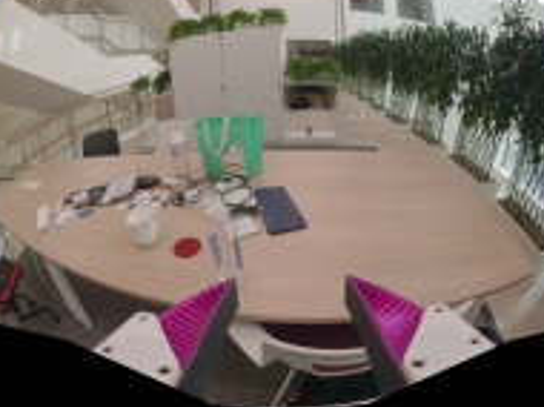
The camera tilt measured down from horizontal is 32°.
